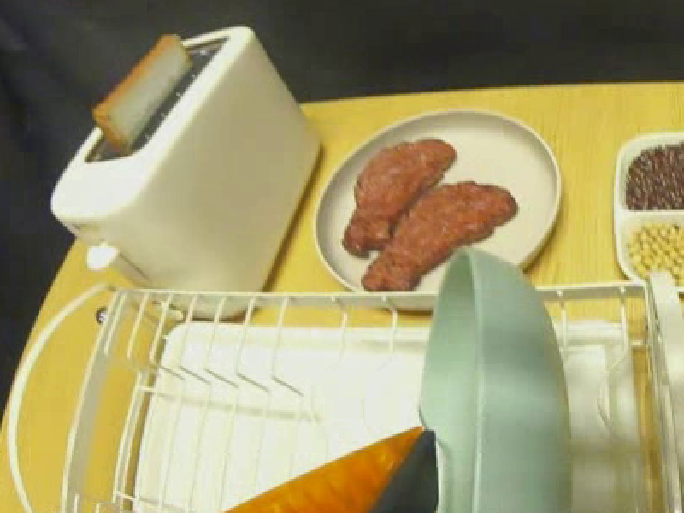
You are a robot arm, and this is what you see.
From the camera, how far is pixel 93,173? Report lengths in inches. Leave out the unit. 15.3
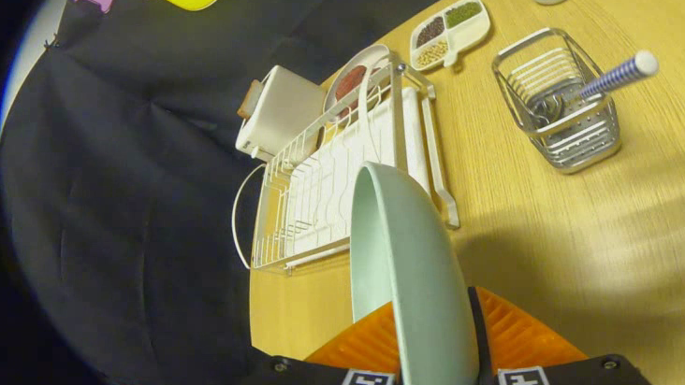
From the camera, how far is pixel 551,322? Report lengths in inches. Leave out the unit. 7.5
